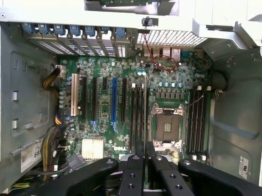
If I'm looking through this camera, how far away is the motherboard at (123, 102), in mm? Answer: approx. 338 mm
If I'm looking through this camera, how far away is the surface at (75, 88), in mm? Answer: approx. 328 mm
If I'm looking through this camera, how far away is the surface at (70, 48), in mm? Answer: approx. 277 mm
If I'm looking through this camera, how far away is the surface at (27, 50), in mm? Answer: approx. 237 mm
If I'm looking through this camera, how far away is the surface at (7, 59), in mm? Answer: approx. 198 mm
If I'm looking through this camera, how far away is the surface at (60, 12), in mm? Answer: approx. 182 mm
